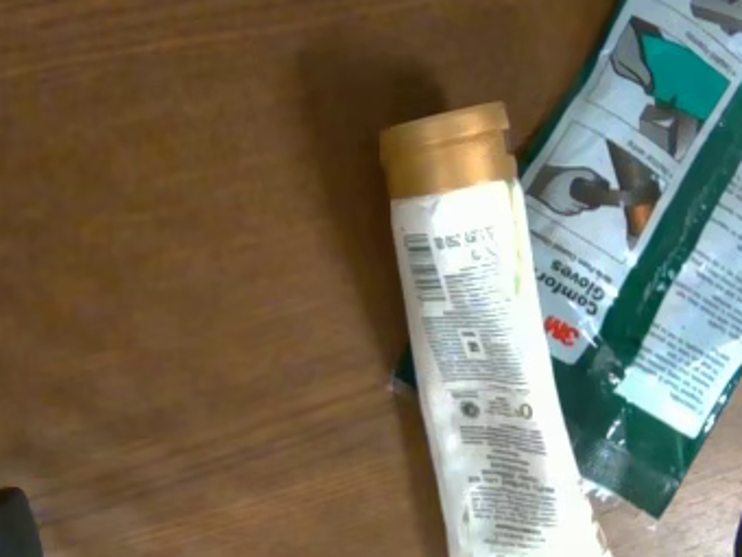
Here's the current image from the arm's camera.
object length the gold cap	0.04 metres
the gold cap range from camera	0.24 metres
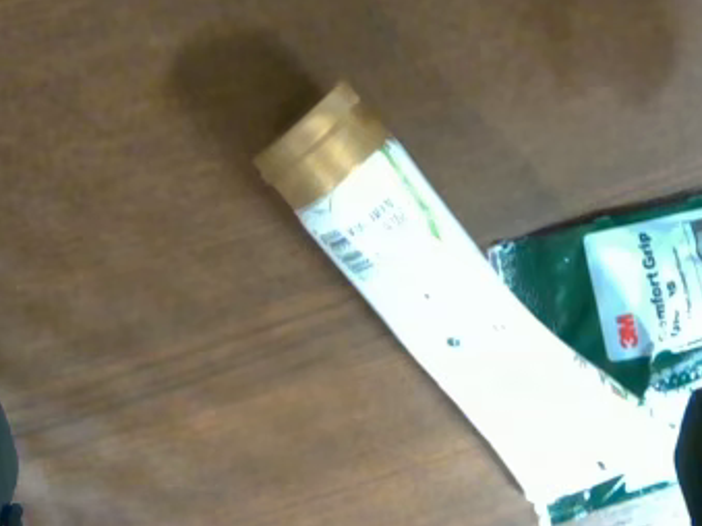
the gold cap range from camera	0.24 metres
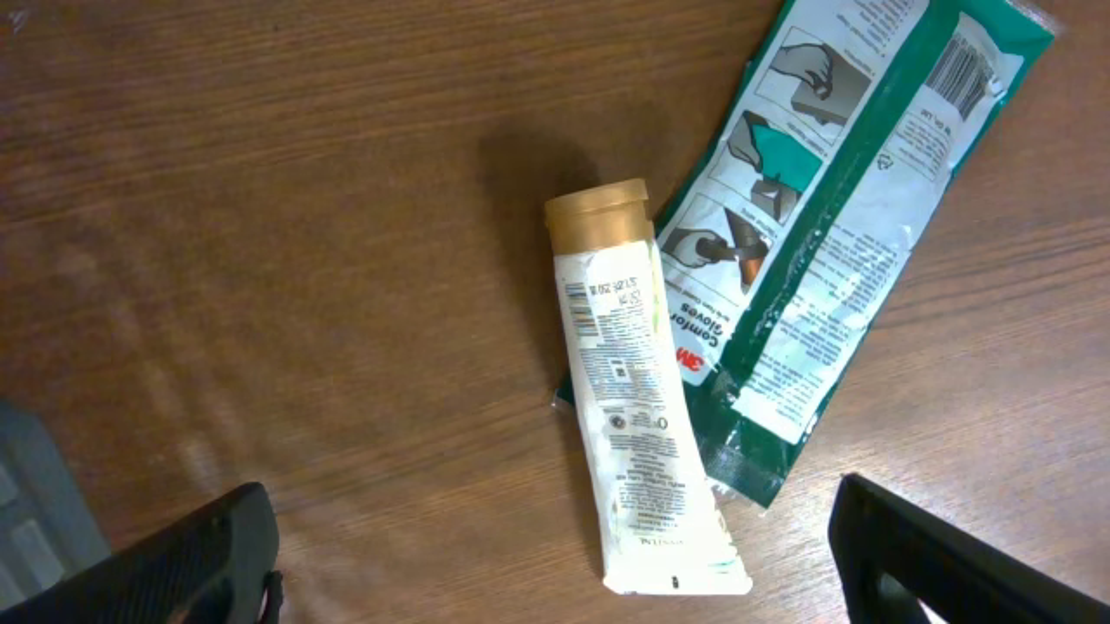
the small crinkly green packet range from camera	0.29 metres
